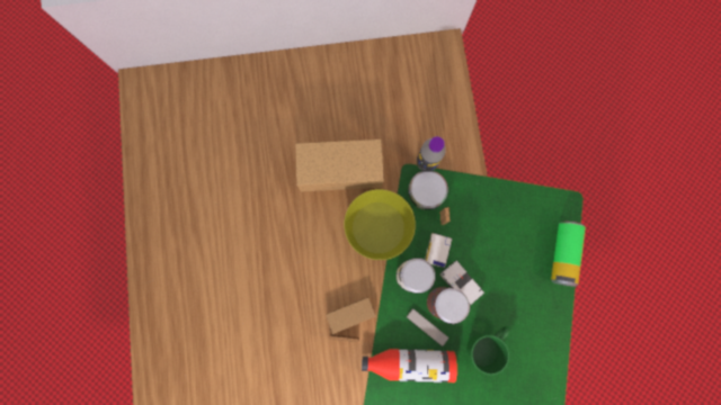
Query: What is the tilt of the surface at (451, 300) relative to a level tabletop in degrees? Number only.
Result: 0
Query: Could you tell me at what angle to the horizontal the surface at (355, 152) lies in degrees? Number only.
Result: 0
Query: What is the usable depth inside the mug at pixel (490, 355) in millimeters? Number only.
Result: 60
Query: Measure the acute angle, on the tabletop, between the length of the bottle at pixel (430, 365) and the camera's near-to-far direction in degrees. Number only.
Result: 89
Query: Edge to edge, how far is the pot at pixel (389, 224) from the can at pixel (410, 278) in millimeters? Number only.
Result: 21
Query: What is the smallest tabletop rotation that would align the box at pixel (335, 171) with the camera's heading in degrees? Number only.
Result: 86
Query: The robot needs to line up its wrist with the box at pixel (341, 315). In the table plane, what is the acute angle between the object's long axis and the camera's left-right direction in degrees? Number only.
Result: 21
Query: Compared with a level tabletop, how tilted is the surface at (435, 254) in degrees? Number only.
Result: 1
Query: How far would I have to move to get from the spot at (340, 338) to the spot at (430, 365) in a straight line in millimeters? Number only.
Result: 193
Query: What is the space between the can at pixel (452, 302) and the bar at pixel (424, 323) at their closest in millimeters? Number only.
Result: 17
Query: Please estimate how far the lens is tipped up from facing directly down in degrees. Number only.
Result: 10
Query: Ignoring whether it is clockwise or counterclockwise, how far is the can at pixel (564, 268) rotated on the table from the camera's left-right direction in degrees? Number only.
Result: 78
